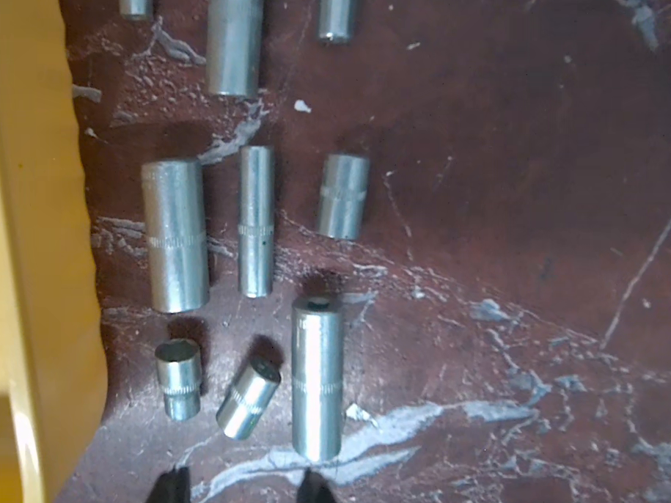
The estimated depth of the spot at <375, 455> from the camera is 19 cm.
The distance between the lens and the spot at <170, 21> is 15 cm.
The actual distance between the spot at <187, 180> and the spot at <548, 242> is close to 12 cm.
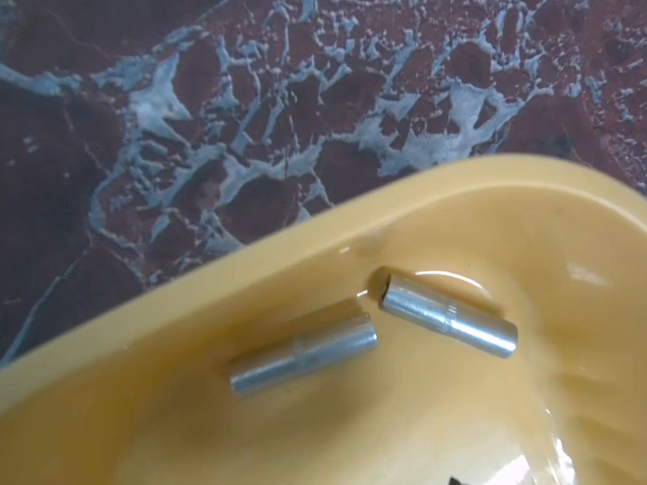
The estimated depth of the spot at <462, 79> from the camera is 14 cm.
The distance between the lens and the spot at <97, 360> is 7 cm.
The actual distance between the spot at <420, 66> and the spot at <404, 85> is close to 1 cm.
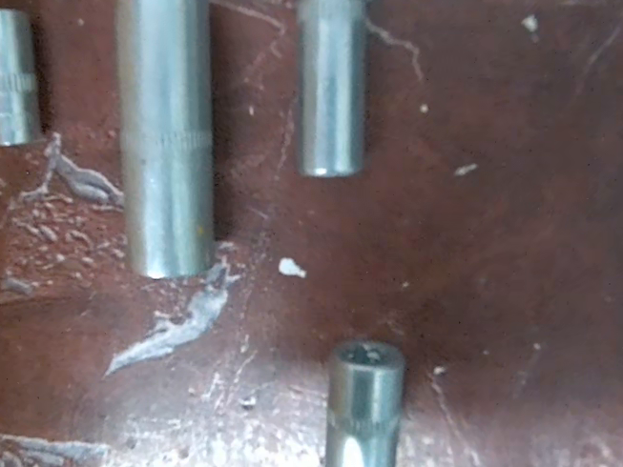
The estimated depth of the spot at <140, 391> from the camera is 14 cm.
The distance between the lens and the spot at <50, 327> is 14 cm.
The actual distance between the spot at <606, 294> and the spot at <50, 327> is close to 11 cm.
